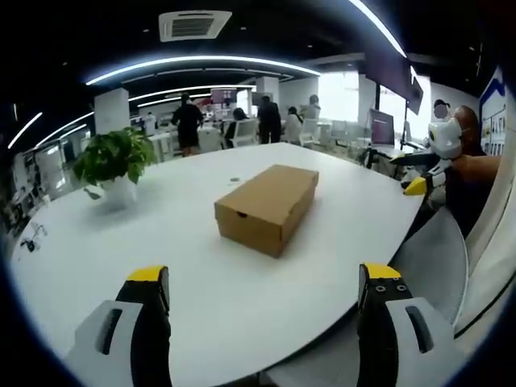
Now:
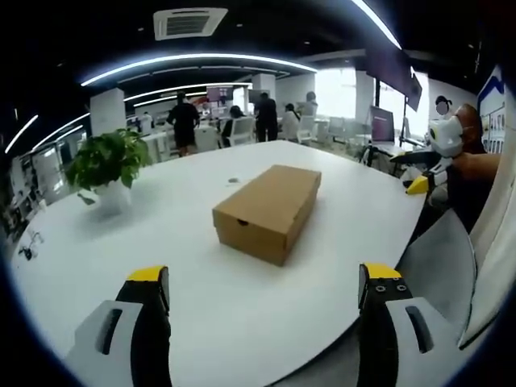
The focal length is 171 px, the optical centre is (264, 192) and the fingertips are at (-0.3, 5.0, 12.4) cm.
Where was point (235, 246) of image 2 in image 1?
[235, 239]
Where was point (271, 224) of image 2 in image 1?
[268, 216]
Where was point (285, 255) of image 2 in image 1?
[282, 247]
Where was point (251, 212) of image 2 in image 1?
[251, 207]
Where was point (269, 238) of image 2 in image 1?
[266, 230]
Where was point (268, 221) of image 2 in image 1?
[265, 214]
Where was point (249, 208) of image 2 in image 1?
[248, 203]
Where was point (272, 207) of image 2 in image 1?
[270, 202]
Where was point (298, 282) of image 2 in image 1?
[294, 273]
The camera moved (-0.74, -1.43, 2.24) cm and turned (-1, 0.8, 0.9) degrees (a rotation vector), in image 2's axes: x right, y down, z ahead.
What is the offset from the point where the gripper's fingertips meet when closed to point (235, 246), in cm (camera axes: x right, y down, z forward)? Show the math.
Same point in image 1: (235, 239)
Lens distortion: small
With the camera's turn undone = (235, 239) rotated by (1, -0.8, -0.9) degrees = (233, 236)
Shift in y = 236 - 246 = -10 px
Pixels from centre = 236 - 192 = 44 px
Depth = (focal length × move down - pixels from centre × move ahead) / shift = (171 × (-1.43) - 44 × 2.24) / (-10) = (-244.53 - 98.56) / (-10) = -343.09 / (-10) = 34.3 cm
Right of the camera ≈ -6.2 cm
Down from the camera ≈ 11.4 cm
From the fingertips = (right, down, depth) - fingertips = (-6.2, 11.4, 34.3) - (-0.3, 5.0, 12.4) = (-5.9, 6.4, 21.9) cm
Would the fingertips close on that exact spot? no
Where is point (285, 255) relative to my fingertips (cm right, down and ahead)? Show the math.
Same point in image 1: (282, 247)
Lens distortion: small
With the camera's turn undone = (282, 247) rotated by (1, -0.8, -0.9) degrees = (280, 243)
Shift in y = 243 - 255 = -12 px
Pixels from centre = 243 - 192 = 51 px
Depth = (focal length × move down - pixels from centre × move ahead) / shift = (171 × (-1.43) - 51 × 2.24) / (-12) = (-244.53 - 114.24) / (-12) = -358.77 / (-12) = 29.9 cm
Right of the camera ≈ 3.9 cm
Down from the camera ≈ 11.7 cm
From the fingertips = (right, down, depth) - fingertips = (3.9, 11.7, 29.9) - (-0.3, 5.0, 12.4) = (4.2, 6.7, 17.5) cm
Would the fingertips close on that exact spot? no
